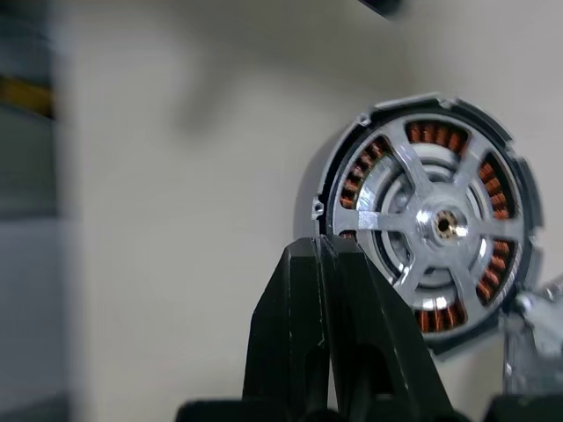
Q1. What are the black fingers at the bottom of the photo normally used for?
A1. They are normally used for gripping and holding objects.

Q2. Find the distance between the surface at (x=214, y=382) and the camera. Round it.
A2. around 0.13 m

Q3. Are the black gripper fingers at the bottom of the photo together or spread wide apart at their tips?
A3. Together at the tips

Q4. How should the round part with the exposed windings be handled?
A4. It should be held by its outer rim, taking care not to scratch or press on the windings.

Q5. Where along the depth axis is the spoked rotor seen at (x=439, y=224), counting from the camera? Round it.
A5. around 0.14 m

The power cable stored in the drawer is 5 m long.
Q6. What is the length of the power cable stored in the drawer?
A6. The power cable stored in the drawer is 5 m long.

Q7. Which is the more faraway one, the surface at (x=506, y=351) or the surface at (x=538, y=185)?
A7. the surface at (x=538, y=185)

